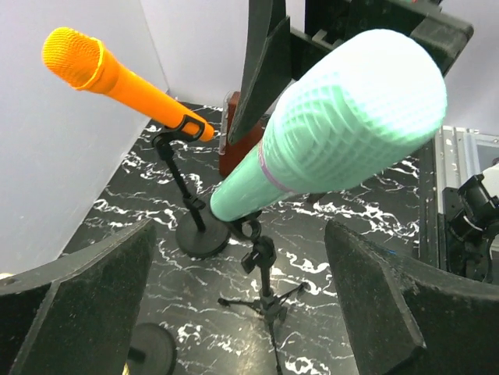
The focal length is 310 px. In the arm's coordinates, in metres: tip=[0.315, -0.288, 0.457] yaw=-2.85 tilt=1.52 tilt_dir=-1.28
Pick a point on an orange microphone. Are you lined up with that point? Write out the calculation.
Orange microphone: pixel (75, 56)
Spot straight below the gripper: (266, 361)
Offset right in the picture: about -0.144 m
Offset up in the picture: about 0.172 m
Picture right, in the arm's axes = (cos(yaw), sin(yaw)) = (cos(-2.85), sin(-2.85)) = (-0.958, -0.287)
Picture up, in the arm's axes = (-sin(yaw), cos(yaw)) = (0.287, -0.958)
Move = offset right * picture right + offset up * picture up = -0.144 * (-0.958, -0.287) + 0.172 * (0.287, -0.958) = (0.187, -0.123) m
Goal = tip + move = (0.315, -0.288) + (0.187, -0.123) = (0.502, -0.411) m
Distance to move = sqrt(0.187^2 + (-0.123)^2) = 0.224 m
Lined up (within 0.02 m)? 0.224 >= 0.02, so no
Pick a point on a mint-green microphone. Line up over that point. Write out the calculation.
Mint-green microphone: pixel (369, 103)
Spot straight below the gripper: (266, 361)
Offset right in the picture: about 0.042 m
Offset up in the picture: about -0.009 m (as if seen from straight overhead; perspective puts the point's pixel above the landing spot)
Picture right, in the arm's axes = (cos(yaw), sin(yaw)) = (cos(-2.85), sin(-2.85)) = (-0.958, -0.287)
Picture up, in the arm's axes = (-sin(yaw), cos(yaw)) = (0.287, -0.958)
Move = offset right * picture right + offset up * picture up = 0.042 * (-0.958, -0.287) + (-0.009) * (0.287, -0.958) = (-0.043, -0.003) m
Goal = tip + move = (0.315, -0.288) + (-0.043, -0.003) = (0.272, -0.291) m
Distance to move = sqrt((-0.043)^2 + (-0.003)^2) = 0.043 m
Lined up to begin with (within 0.02 m)? 0.043 >= 0.02, so no
